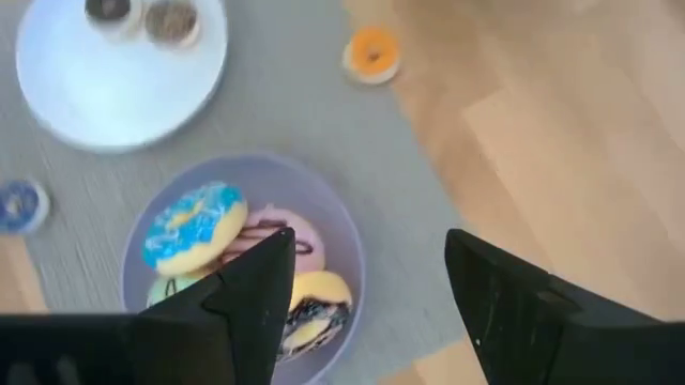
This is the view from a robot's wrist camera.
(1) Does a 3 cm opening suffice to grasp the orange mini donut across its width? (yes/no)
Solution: no
